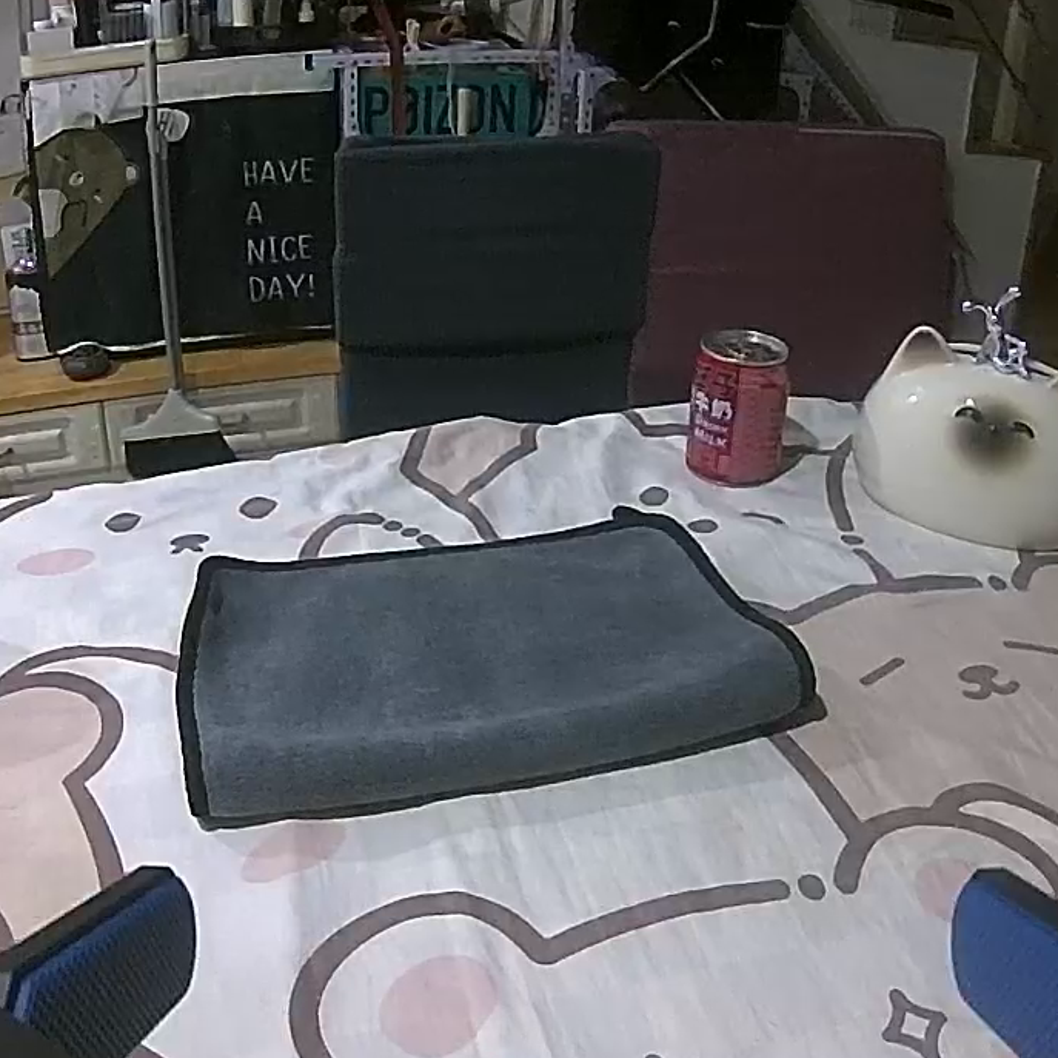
What is the direct line distance between the dark grey towel near (341,686) and the white cat-shaped ceramic near (974,450) in inches? Answer: About 16.2 inches apart.
Let me know the length of the red can near (743,373). Report lengths in inches. Answer: About 4.0 inches.
Is the red can near (743,373) small enough across to fit a 1.1 inches opening? Answer yes or no. Answer: No.
what depth is the cartoon-print cloth near (692,970) at
Report lengths in inches. Answer: About 16.9 inches from the camera.
Could you estimate how far the dark grey towel near (341,686) is from the camera in inches? Answer: 21.4 inches, roughly.
